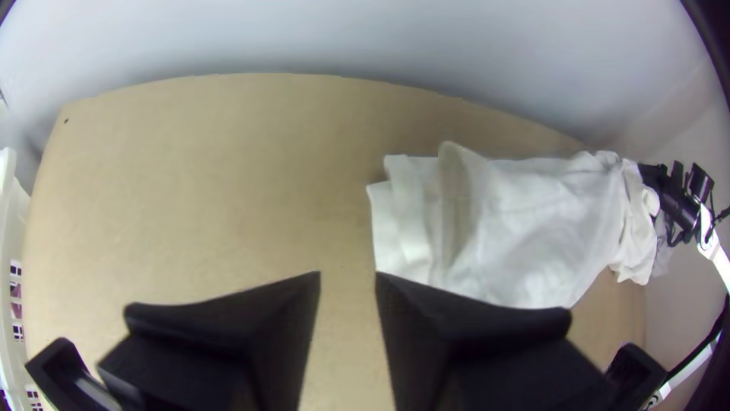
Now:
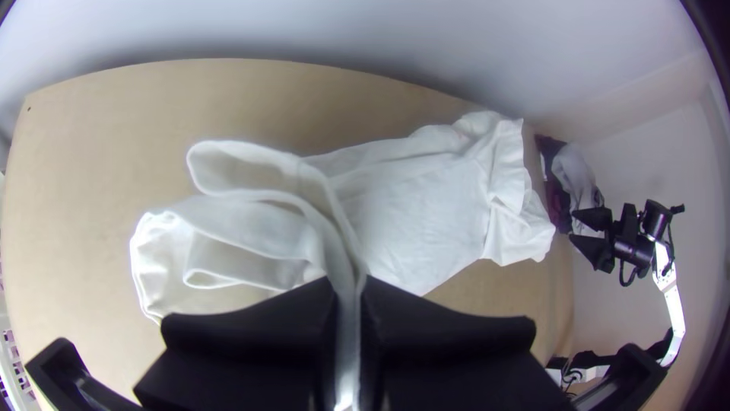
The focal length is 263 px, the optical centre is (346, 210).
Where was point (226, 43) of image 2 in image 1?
[313, 65]
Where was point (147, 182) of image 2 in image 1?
[251, 232]
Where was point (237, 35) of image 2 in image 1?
[327, 57]
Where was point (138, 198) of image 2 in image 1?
[237, 255]
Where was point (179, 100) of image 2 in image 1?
[287, 120]
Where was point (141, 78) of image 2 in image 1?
[224, 91]
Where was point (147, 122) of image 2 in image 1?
[243, 147]
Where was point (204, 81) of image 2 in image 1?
[315, 100]
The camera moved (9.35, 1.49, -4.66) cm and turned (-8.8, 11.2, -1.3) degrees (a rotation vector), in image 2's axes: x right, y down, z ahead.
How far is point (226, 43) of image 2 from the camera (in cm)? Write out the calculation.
Same point in image 1: (313, 65)
Lens distortion: too large to triangulate
Depth by eye ≈ 33.5 cm
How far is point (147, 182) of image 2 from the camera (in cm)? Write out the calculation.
Same point in image 1: (251, 232)
Lens distortion: too large to triangulate
Depth by eye ≈ 19.1 cm
